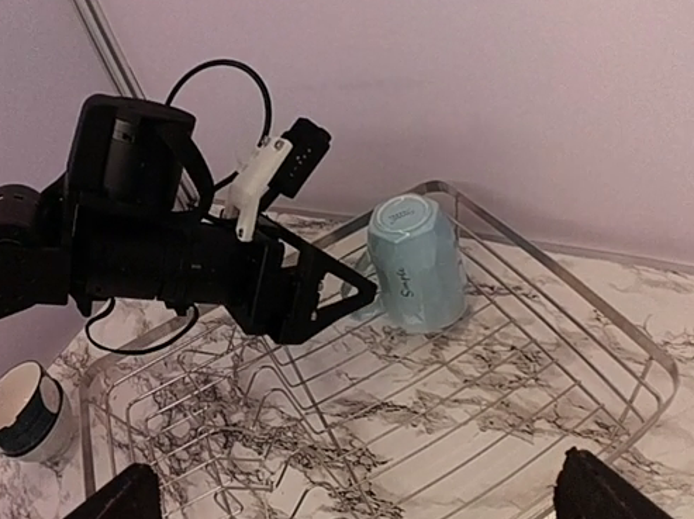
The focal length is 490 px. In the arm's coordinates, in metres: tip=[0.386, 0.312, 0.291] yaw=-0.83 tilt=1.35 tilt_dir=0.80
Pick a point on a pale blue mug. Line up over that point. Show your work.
Pale blue mug: at (413, 244)
Going straight down, the gripper lands: below the image
Offset right in the image: about 0.011 m
Offset up in the image: about 0.258 m
Image right, in the arm's axes = (cos(yaw), sin(yaw)) = (cos(-0.83), sin(-0.83)) = (0.675, -0.738)
Image up, in the arm's axes = (-sin(yaw), cos(yaw)) = (0.738, 0.675)
Move = offset right * image right + offset up * image up = 0.011 * (0.675, -0.738) + 0.258 * (0.738, 0.675) = (0.198, 0.166) m
New position = tip + move = (0.386, 0.312) + (0.198, 0.166) = (0.584, 0.478) m
Distance to move = sqrt(0.198^2 + 0.166^2) = 0.258 m
Lined up before the move (within 0.02 m)? 0.258 >= 0.02, so no
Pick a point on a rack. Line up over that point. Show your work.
Rack: at (372, 455)
Going straight down, the gripper lands: below the image
Offset right in the image: about -0.059 m
Offset up in the image: about 0.152 m
Image right, in the arm's axes = (cos(yaw), sin(yaw)) = (cos(-0.83), sin(-0.83)) = (0.675, -0.738)
Image up, in the arm's axes = (-sin(yaw), cos(yaw)) = (0.738, 0.675)
Move = offset right * image right + offset up * image up = -0.059 * (0.675, -0.738) + 0.152 * (0.738, 0.675) = (0.072, 0.146) m
New position = tip + move = (0.386, 0.312) + (0.072, 0.146) = (0.458, 0.458) m
Distance to move = sqrt(0.072^2 + 0.146^2) = 0.163 m
Lined up before the move (within 0.02 m)? 0.163 >= 0.02, so no
